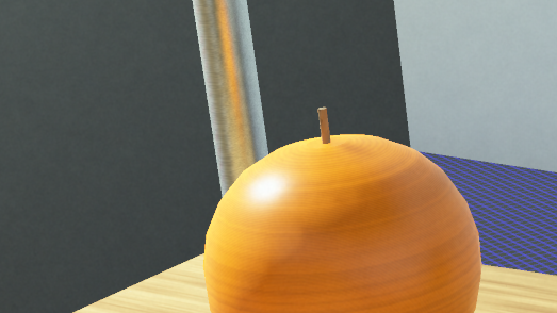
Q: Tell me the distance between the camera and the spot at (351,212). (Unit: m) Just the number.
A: 0.397
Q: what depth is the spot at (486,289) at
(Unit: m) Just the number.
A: 0.505
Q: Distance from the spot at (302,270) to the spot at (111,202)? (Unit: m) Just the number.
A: 1.211
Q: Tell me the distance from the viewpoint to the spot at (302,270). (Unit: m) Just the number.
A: 0.395
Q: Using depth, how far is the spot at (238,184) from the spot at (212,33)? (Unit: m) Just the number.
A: 0.163
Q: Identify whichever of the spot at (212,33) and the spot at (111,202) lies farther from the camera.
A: spot at (111,202)
